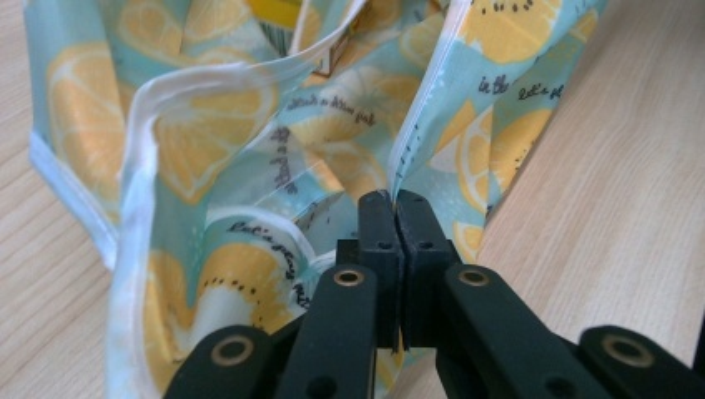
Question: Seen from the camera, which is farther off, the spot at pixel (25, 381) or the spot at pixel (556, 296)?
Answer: Farther: the spot at pixel (556, 296)

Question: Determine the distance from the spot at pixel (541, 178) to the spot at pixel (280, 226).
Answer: Around 0.118m, point to point.

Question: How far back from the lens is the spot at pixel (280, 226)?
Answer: I'd estimate 0.116m.

